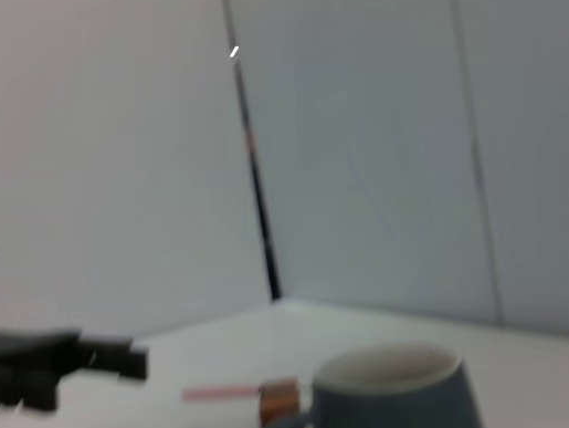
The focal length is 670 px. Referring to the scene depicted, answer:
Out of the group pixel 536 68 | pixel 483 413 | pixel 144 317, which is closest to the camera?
pixel 483 413

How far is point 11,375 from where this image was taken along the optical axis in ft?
1.380

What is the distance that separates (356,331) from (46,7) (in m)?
0.555

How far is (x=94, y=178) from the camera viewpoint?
883 millimetres

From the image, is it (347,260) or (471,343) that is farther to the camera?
(347,260)

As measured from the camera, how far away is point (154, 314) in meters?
0.929

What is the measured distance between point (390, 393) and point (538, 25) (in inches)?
16.86

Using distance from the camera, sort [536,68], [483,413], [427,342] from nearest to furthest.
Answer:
1. [483,413]
2. [536,68]
3. [427,342]

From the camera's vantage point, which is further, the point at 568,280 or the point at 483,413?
the point at 568,280

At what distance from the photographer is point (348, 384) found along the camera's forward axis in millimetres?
372

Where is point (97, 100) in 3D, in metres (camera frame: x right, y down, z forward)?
(-0.245, -0.149, 0.883)

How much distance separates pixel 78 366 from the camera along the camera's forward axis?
0.460 metres

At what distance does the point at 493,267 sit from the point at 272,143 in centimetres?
39.7

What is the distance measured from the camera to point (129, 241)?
90.9cm

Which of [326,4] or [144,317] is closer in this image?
[326,4]

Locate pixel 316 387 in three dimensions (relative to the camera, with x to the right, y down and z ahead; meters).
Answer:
(0.017, 0.091, 0.349)

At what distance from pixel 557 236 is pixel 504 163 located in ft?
0.289

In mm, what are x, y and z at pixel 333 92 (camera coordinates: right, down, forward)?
(62, -155, 857)

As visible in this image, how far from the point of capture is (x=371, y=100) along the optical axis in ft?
2.636

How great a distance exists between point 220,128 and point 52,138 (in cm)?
23.7

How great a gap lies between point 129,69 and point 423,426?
711mm

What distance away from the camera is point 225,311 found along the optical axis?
3.236 feet

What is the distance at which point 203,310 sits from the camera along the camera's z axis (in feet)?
3.177
